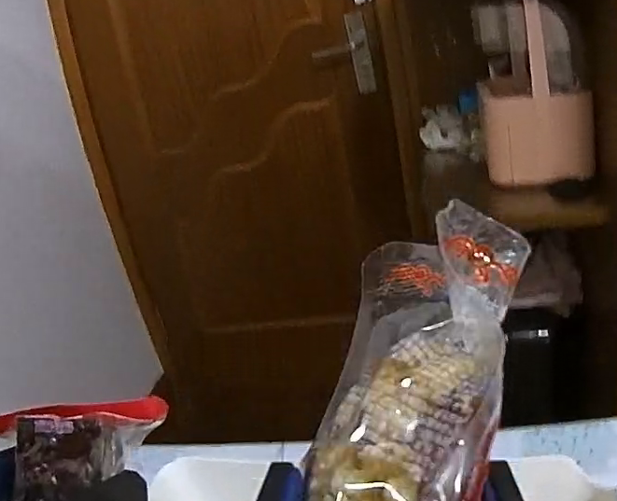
i need the depth for pixel (175,140)
In metres, please. Tell me briefly. -> The camera is 1.48 m from pixel (175,140).
i need the depth for pixel (355,101)
In metres, please. Tell me briefly. -> The camera is 1.34 m from pixel (355,101).
i need the depth for pixel (161,396)
In metres, please. Tell me briefly. -> The camera is 1.73 m from pixel (161,396).
i need the depth for pixel (104,26)
In metres, please. Tell me briefly. -> The camera is 1.38 m from pixel (104,26).
